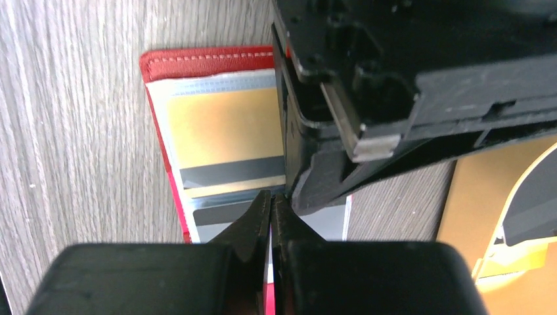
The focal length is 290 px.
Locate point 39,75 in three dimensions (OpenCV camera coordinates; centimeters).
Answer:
(-9.7, -3.5, 11.6)

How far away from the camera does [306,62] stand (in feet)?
0.212

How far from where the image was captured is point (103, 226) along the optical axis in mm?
159

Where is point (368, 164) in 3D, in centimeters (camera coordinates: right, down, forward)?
(3.6, 0.1, 10.8)

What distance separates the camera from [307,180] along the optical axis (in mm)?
111

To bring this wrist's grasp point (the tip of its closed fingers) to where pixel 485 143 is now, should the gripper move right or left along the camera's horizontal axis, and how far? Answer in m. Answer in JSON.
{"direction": "right", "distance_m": 0.072}

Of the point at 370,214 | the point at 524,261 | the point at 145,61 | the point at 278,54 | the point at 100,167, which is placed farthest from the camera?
the point at 524,261

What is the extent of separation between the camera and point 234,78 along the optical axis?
123mm

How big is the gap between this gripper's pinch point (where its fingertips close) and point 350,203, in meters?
0.051

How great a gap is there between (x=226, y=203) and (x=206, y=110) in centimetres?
5.1

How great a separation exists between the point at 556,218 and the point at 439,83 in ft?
0.581

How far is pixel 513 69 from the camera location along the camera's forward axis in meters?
0.054

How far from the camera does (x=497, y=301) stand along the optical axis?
0.244m

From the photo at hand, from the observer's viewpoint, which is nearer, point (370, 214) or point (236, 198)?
point (236, 198)

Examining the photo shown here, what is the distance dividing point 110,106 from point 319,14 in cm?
10.1

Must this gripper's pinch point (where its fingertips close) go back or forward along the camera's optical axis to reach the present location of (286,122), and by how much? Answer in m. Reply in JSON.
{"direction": "back", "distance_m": 0.045}

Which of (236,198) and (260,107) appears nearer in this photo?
(260,107)

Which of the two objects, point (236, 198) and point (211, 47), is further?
point (236, 198)

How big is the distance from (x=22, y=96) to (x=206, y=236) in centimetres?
10.6

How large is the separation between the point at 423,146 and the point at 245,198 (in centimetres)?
8.8

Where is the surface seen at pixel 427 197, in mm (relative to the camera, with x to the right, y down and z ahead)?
(103, 25, 192)

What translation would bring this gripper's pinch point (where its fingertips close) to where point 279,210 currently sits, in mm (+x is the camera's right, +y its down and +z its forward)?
(5, 1, -41)

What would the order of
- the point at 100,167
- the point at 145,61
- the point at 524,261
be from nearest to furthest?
the point at 145,61, the point at 100,167, the point at 524,261

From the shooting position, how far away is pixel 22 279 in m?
0.169

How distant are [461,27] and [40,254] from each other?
218 mm

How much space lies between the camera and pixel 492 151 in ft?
0.483

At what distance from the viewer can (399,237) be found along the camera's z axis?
20.7 centimetres
